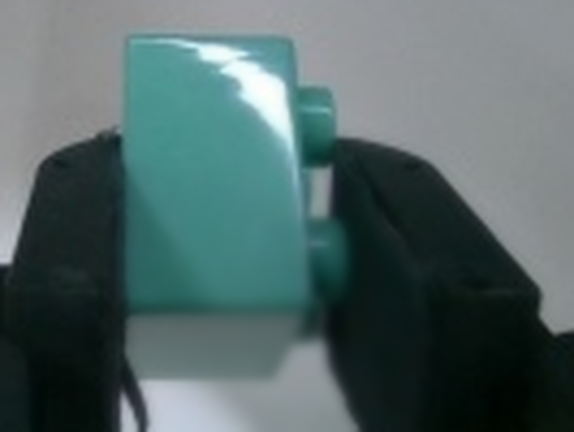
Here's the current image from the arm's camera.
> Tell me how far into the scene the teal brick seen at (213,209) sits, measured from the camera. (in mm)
About 99 mm.
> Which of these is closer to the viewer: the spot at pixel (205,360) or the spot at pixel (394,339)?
The nearer one is the spot at pixel (394,339).
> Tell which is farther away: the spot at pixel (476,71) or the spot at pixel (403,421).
The spot at pixel (476,71), I'd say.
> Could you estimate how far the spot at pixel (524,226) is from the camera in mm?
It's about 210 mm away.
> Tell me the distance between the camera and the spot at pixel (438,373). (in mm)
Around 79 mm.
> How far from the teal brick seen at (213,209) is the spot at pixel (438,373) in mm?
The distance is about 31 mm.
